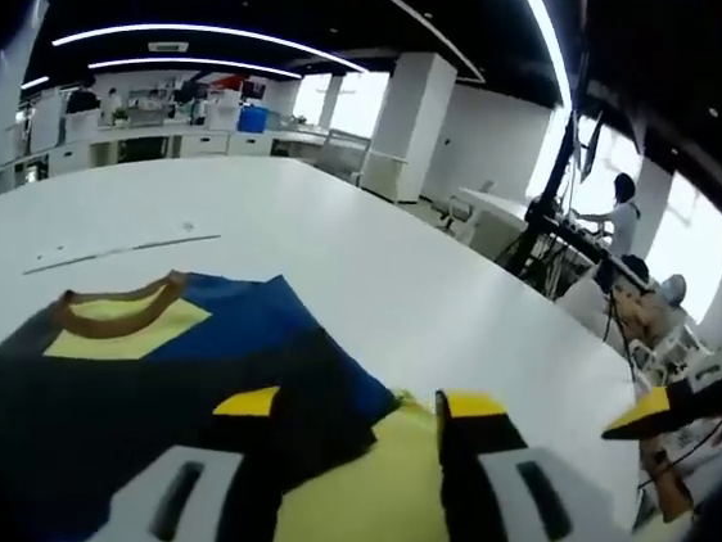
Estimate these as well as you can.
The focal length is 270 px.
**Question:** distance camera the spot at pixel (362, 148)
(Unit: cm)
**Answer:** Roughly 243.5 centimeters

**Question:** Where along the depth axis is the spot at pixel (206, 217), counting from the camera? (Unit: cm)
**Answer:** Roughly 34.7 centimeters

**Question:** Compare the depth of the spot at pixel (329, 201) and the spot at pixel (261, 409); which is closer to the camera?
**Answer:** The spot at pixel (261, 409)

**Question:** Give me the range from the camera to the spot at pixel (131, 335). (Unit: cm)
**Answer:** Roughly 14.1 centimeters

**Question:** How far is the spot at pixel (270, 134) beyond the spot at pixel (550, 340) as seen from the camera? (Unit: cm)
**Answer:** Roughly 189.0 centimeters

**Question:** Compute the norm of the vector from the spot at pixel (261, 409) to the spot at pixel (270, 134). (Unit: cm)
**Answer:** Roughly 260.8 centimeters

